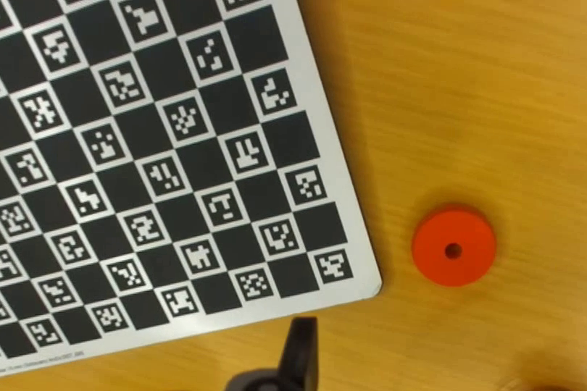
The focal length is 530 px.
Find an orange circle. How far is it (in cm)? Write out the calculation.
Pixel: (454, 237)
Edges: (412, 247), (496, 247)
Size in the image = 496 - 412 = 84 px
True size ≈ 3.7 cm
Depth = focal length · true size / size in the image = 530 · 3.7 / 84 = 23.3 cm
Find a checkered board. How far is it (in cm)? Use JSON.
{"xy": [129, 216], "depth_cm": 24.5}
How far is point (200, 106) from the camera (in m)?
0.221
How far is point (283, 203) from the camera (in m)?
0.236
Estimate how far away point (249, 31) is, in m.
0.206
